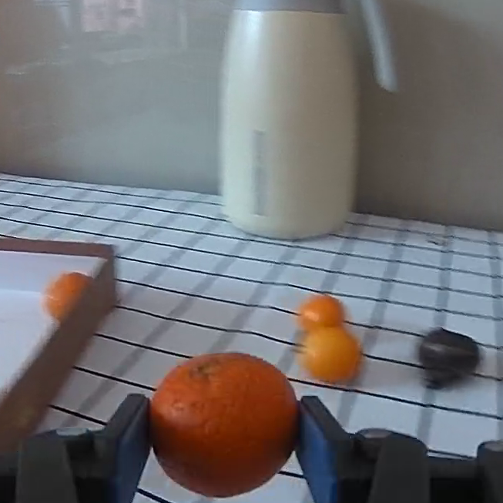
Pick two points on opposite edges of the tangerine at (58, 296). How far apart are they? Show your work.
Actual size ≈ 3.6 cm
Edge pixels: (47, 313), (76, 272)
Size in pixels = √((76 - 47)² + (313 - 272)²) = 50 px
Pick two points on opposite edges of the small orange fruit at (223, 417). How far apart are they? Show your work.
Actual size ≈ 3.3 cm
Edge pixels: (223, 353), (223, 496)
Size in pixels = 496 - 353 = 143 px
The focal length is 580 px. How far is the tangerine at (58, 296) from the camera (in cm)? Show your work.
Depth = focal length × actual size / size in pixels = 580 × 3.6 / 50 = 41.8 cm
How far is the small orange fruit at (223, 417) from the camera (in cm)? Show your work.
Depth = focal length × actual size / size in pixels = 580 × 3.3 / 143 = 13.4 cm
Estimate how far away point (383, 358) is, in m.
0.368
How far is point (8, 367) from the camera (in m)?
0.356
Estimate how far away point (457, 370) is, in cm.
32.6
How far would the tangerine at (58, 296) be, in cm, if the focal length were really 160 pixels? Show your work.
Depth = focal length × actual size / size in pixels = 160 × 3.6 / 50 = 11.5 cm
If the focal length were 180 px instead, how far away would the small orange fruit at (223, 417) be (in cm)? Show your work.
Depth = focal length × actual size / size in pixels = 180 × 3.3 / 143 = 4.2 cm
